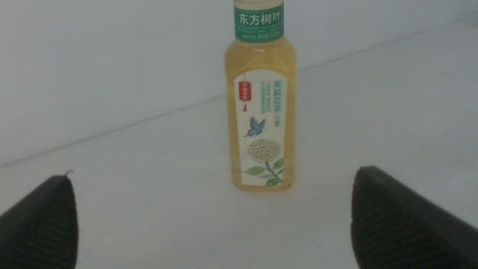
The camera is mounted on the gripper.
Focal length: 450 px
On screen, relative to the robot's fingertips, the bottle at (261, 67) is higher.
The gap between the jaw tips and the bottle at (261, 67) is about 0.26 meters.
